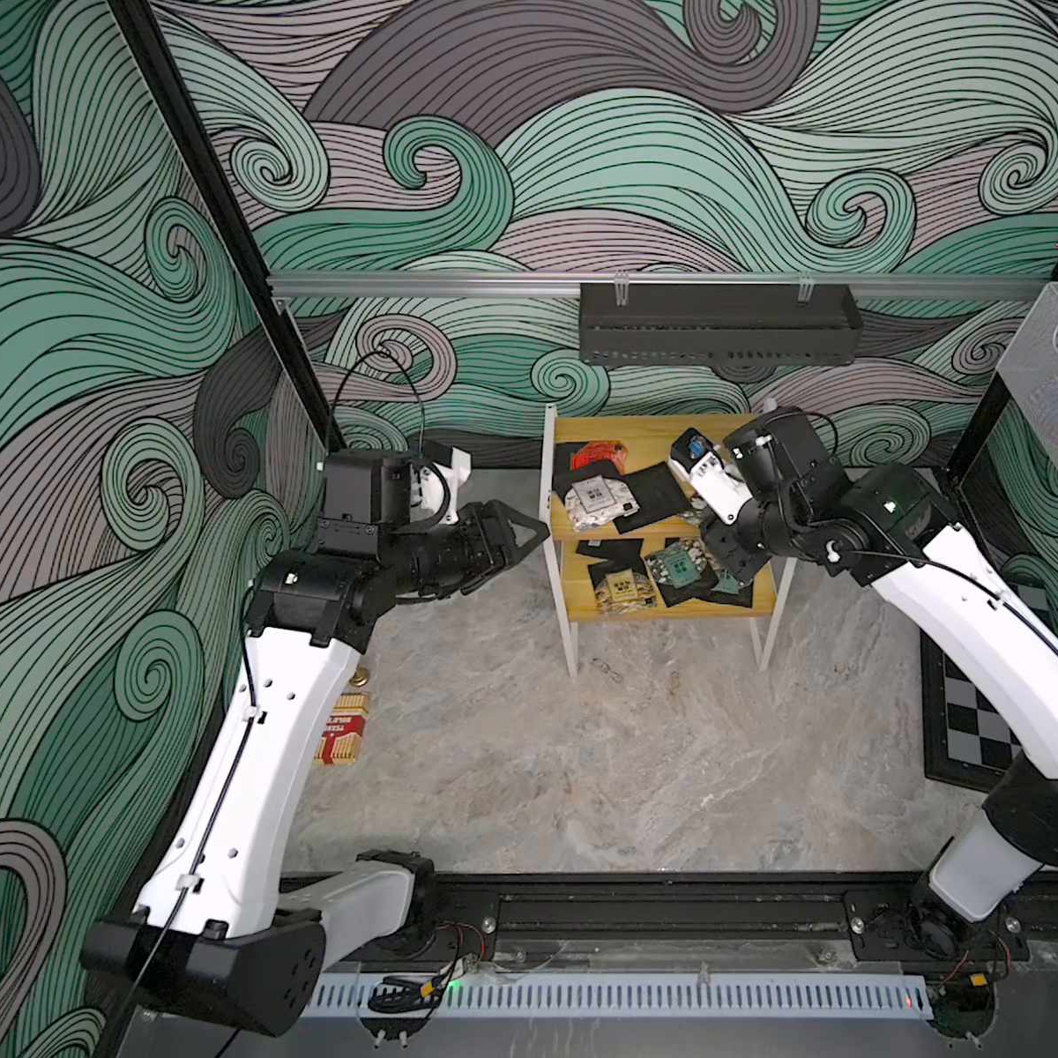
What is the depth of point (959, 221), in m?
0.92
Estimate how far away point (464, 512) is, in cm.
59.3
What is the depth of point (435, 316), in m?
1.04
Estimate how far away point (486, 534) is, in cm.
58.3
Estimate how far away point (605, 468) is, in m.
0.77
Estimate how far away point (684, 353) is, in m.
1.06
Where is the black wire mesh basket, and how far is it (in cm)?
(630, 324), 97.1 cm
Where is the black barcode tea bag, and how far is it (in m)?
(618, 559), 0.901 m
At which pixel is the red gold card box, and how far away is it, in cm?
(342, 725), 89.1 cm
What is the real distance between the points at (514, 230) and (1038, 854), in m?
0.94
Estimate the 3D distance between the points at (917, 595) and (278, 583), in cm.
45.0
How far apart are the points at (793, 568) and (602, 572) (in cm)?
26.0
